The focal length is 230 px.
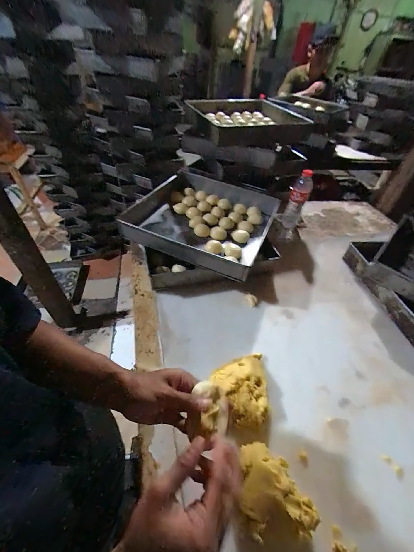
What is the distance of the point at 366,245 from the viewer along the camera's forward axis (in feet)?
2.67

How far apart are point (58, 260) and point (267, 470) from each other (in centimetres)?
221.4

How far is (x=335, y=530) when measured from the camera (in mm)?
383

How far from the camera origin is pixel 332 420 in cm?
49.3

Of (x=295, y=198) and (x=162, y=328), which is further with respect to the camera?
(x=295, y=198)

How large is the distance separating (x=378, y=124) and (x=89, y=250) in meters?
2.36

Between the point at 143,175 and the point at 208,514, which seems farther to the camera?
the point at 143,175

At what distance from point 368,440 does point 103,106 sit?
167.2 centimetres

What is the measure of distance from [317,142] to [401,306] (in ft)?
5.26

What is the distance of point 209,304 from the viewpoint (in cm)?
67.1

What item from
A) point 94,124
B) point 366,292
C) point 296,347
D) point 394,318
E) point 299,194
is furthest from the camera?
point 94,124

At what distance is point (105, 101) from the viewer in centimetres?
115.9

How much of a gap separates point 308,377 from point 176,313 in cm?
37.2

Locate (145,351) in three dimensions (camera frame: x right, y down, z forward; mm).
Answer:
(-148, 184, 564)

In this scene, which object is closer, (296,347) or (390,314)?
(296,347)

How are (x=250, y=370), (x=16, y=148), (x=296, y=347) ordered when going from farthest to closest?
(x=16, y=148)
(x=296, y=347)
(x=250, y=370)

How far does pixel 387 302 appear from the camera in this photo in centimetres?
69.6

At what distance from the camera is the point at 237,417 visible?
46.2cm

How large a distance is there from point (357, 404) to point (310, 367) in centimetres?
11.4

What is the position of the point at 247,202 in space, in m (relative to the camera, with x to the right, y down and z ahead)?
(0.154, -0.280, 0.887)

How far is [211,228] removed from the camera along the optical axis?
2.564ft

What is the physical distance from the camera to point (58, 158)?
1.59 metres

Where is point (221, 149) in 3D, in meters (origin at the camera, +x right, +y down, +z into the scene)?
(0.058, -0.491, 0.904)
